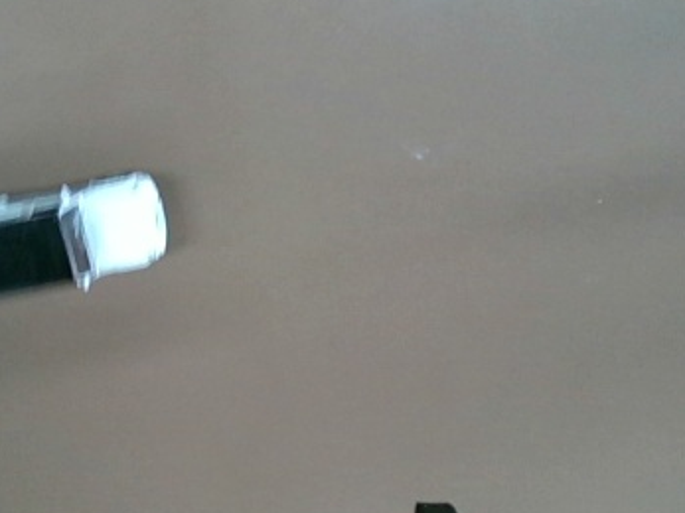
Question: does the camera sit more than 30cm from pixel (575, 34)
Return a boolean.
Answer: True

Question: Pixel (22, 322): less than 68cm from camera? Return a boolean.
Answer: True

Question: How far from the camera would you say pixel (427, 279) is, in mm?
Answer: Approximately 495mm

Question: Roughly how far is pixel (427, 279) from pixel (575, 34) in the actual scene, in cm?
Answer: Approximately 16.9cm

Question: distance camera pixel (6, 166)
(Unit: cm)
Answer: Approximately 42.7cm

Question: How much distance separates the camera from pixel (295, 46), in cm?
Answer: Approximately 43.6cm

